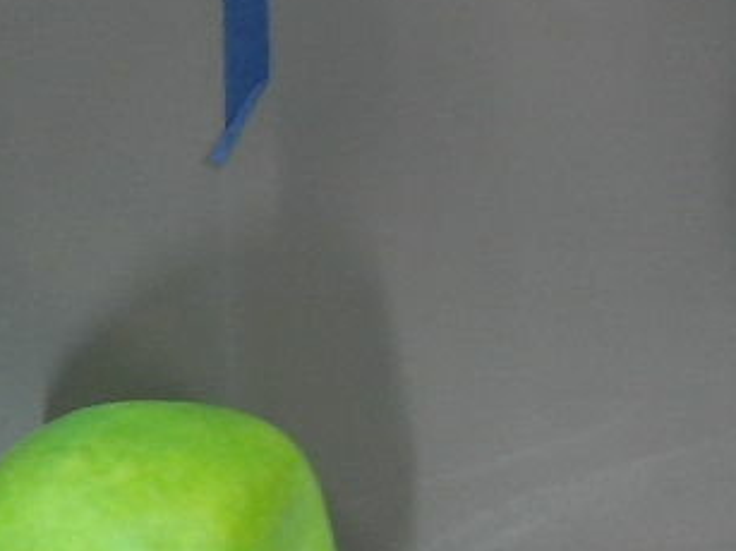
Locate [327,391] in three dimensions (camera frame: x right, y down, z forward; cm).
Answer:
(-0.9, 2.5, 24.5)

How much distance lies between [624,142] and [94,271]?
0.384 ft

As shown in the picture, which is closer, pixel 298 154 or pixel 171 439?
pixel 171 439

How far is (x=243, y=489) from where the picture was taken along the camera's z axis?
0.636 feet

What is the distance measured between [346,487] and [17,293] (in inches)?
3.27

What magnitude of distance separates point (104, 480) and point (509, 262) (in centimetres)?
10.1

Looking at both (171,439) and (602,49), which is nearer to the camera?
(171,439)

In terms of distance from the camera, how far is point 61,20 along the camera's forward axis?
0.23 m

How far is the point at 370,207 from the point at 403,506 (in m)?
0.07

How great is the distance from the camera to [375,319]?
0.800 ft

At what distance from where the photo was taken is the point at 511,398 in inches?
9.76

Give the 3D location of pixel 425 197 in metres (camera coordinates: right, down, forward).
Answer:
(0.012, -0.017, 0.242)

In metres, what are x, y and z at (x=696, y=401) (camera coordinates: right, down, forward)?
(0.070, 0.027, 0.251)

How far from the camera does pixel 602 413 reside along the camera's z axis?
250 millimetres

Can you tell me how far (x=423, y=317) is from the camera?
245 millimetres

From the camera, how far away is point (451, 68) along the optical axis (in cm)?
23.9

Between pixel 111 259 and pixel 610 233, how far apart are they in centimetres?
10.7

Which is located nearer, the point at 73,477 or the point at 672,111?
the point at 73,477

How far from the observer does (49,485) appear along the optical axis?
7.46 inches

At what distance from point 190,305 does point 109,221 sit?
0.03 m

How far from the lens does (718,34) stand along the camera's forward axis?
243 mm
